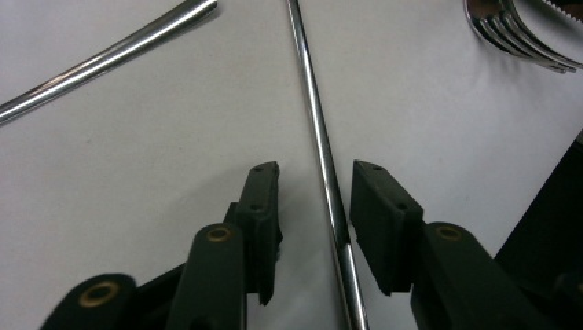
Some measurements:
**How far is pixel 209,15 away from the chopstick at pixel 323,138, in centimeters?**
~7.1 cm

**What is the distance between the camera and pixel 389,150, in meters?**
~0.120 m

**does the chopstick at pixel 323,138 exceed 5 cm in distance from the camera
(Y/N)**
Y

